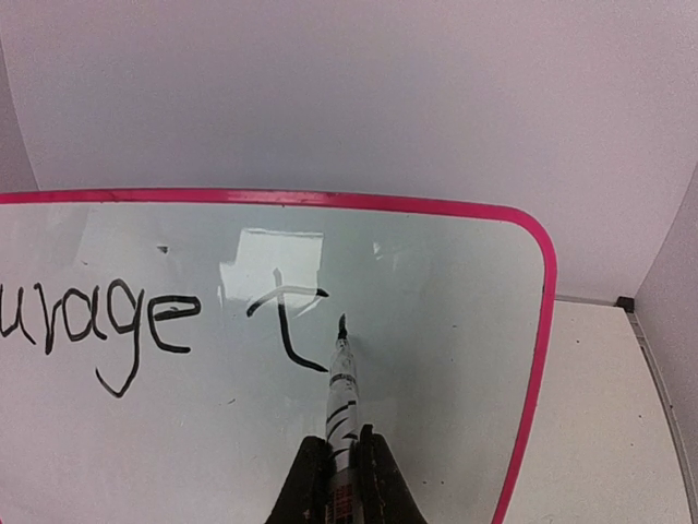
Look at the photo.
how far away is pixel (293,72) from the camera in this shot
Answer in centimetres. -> 40.9 centimetres
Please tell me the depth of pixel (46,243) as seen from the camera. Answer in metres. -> 0.141 metres
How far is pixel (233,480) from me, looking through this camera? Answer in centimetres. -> 15.0 centimetres
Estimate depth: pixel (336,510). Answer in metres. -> 0.071 metres
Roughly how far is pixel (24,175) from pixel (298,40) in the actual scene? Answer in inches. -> 26.4 inches
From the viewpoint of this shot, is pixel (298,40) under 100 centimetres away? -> yes
